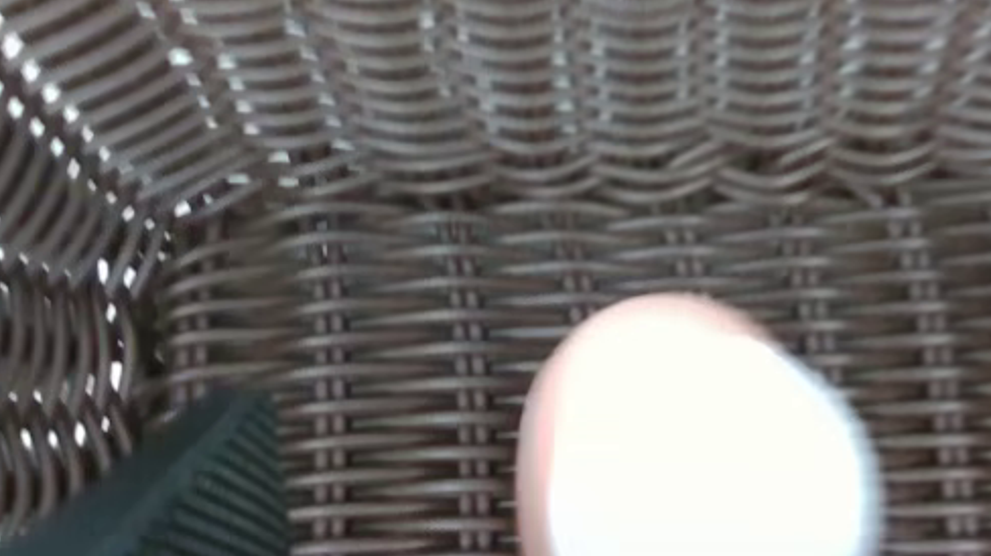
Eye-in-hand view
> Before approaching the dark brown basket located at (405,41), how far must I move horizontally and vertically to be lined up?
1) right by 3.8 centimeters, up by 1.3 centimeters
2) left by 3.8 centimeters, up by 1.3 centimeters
2
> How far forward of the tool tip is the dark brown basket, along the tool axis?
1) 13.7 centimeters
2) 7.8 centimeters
2
